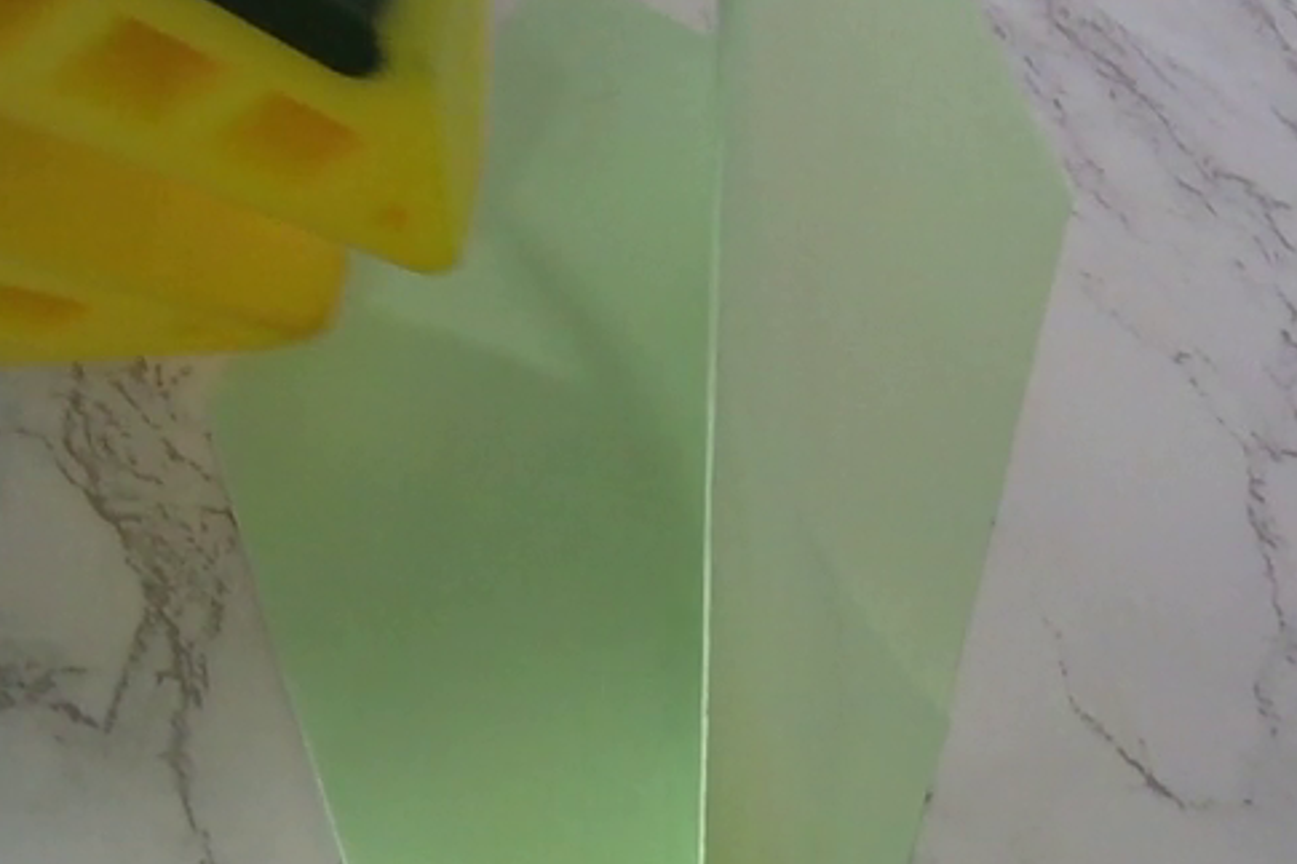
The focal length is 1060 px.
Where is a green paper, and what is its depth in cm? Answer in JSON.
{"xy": [891, 185], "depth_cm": 17.1}
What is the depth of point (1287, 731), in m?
0.141
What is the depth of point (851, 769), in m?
0.123
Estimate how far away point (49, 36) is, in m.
0.065
